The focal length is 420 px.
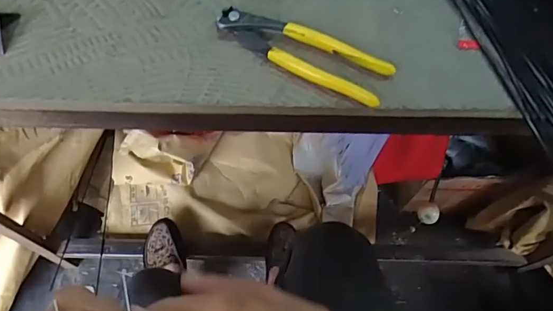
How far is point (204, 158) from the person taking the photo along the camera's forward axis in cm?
102.3

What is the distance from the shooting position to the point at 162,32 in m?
0.395

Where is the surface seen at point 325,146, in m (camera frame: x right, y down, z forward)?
(0.121, -0.022, 1.044)

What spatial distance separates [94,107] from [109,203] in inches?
28.90

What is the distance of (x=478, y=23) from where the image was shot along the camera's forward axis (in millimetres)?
432

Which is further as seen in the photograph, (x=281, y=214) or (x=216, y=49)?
(x=281, y=214)

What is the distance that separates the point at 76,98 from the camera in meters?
0.356

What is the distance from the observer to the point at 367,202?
118.9 cm

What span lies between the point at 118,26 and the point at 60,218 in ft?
2.418

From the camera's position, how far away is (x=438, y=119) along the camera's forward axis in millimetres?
394

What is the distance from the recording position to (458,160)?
1160 millimetres

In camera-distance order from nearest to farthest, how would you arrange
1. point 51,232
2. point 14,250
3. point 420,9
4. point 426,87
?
point 426,87 < point 420,9 < point 14,250 < point 51,232

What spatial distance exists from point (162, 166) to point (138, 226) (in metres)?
0.162

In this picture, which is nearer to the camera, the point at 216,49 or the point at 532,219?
the point at 216,49

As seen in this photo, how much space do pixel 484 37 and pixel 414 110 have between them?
12.3 centimetres

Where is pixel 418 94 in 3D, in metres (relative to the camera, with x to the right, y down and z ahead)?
(0.127, -0.055, 0.382)

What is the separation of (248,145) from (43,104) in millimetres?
773

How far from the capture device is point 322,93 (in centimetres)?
37.4

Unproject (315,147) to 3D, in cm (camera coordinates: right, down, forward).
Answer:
(10.3, -2.2, 113.0)

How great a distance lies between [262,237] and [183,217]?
0.201m

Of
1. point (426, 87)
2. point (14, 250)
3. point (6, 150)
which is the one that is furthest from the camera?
point (14, 250)

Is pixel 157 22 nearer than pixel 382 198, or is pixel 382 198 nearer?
pixel 157 22

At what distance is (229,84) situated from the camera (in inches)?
14.65
